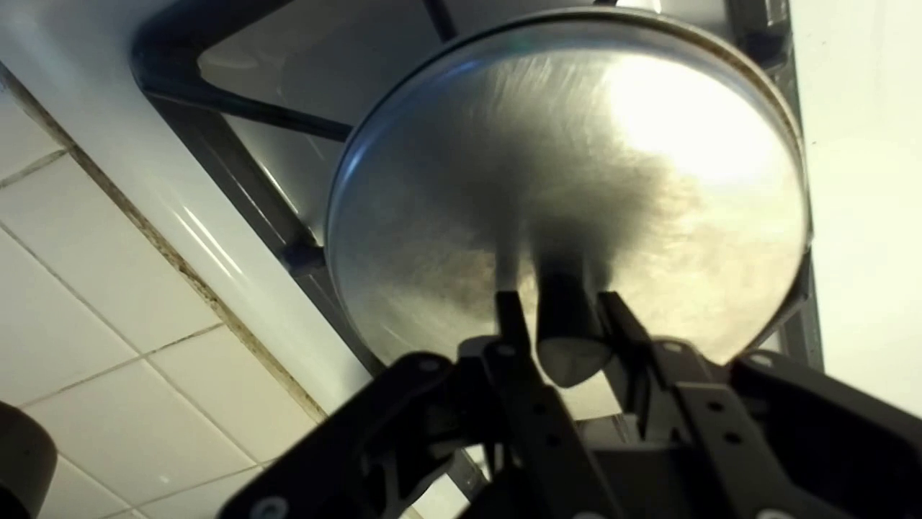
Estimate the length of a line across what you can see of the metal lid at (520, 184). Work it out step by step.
Actual size ≈ 13.1 cm
Opposite edges: (334, 185), (803, 184)
Apparent size = √((803 - 334)² + (185 - 184)²) = 469 px
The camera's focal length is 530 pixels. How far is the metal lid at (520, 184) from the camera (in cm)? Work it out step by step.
Distance = focal length · actual size / apparent size = 530 · 13.1 / 469 = 14.8 cm
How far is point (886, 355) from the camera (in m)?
0.34
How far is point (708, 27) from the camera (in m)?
0.23
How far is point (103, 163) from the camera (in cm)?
24.7
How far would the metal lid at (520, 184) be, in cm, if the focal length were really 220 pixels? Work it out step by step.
Distance = focal length · actual size / apparent size = 220 · 13.1 / 469 = 6.1 cm
